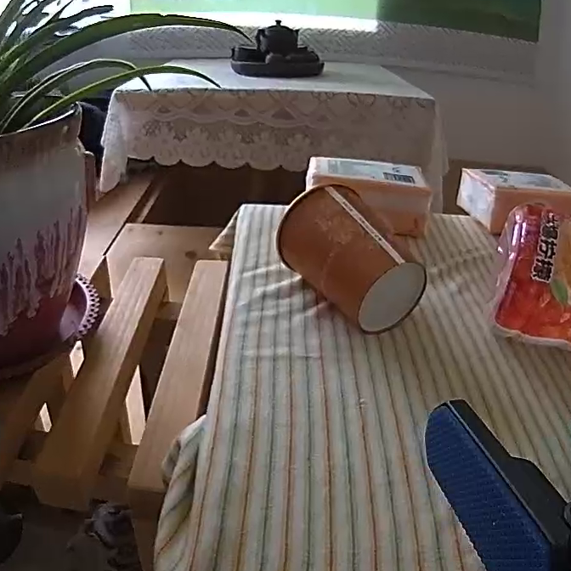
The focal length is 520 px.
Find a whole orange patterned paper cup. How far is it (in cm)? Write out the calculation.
Pixel: (335, 241)
Opposite edges: (292, 204), (412, 309)
Span in pixels = √((412 - 292)² + (309 - 204)²) = 159 px
Real span ≈ 10.3 cm
Distance = focal length · real span / span in pixels = 520 · 10.3 / 159 = 33.7 cm
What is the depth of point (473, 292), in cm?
35.2
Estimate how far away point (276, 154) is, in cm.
111.3
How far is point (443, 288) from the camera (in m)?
0.358
